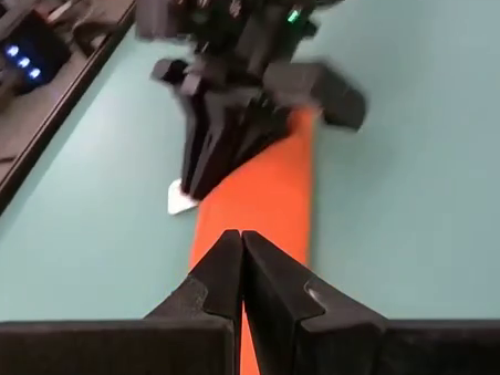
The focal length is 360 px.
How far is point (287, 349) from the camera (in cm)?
6.4
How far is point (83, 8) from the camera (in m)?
3.797
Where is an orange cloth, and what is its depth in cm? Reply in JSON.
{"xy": [259, 202], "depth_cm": 23.6}
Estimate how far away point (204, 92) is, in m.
0.255
